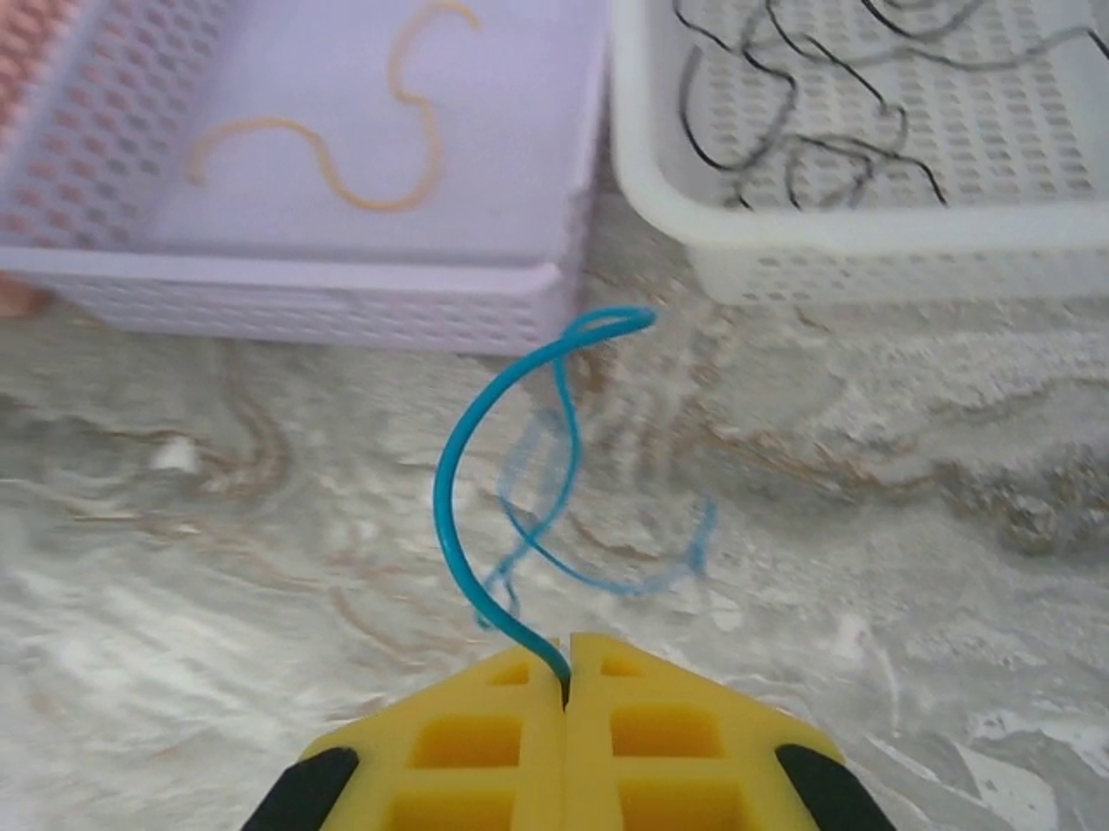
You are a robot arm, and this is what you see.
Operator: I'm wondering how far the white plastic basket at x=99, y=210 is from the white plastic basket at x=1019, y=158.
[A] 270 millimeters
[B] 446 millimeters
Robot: B
